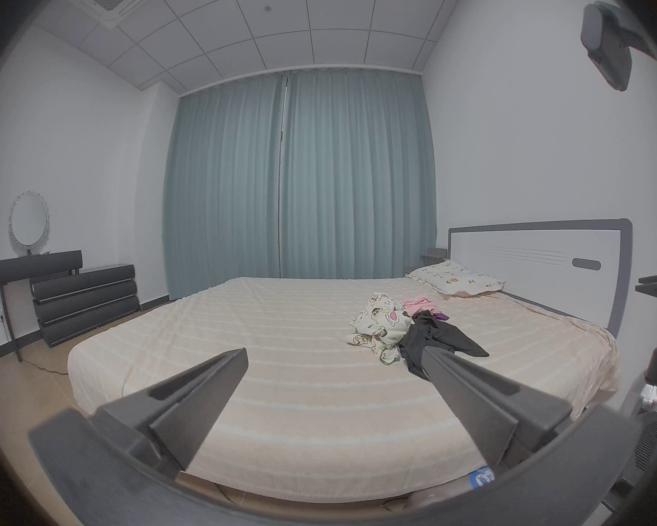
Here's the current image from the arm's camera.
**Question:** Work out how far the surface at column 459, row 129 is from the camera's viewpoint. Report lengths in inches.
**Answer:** ~50 in

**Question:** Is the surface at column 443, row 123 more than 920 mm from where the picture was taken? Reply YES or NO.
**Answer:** YES

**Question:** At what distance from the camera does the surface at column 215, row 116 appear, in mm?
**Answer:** ~1806 mm

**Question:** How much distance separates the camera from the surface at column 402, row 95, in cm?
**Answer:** ~171 cm

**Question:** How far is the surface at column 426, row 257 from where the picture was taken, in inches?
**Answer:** ~75 in

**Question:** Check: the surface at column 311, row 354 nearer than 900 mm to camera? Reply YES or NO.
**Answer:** YES

